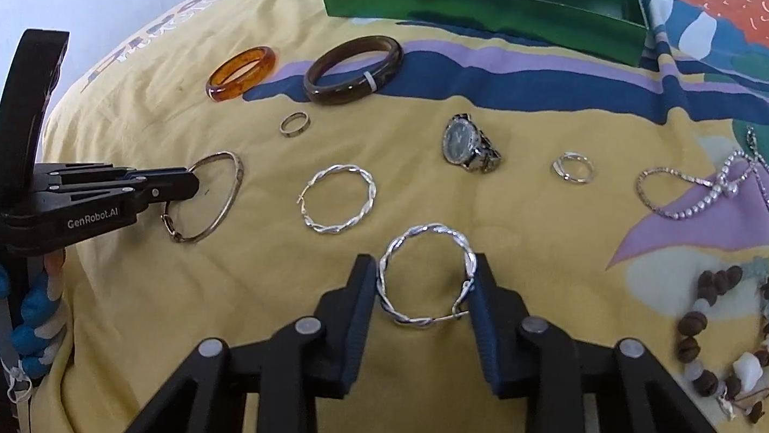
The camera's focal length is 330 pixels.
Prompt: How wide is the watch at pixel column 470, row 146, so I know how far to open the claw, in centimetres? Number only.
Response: 2.3

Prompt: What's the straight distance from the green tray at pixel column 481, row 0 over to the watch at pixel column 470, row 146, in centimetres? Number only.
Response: 14.0

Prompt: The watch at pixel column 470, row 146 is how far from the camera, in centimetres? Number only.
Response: 16.7

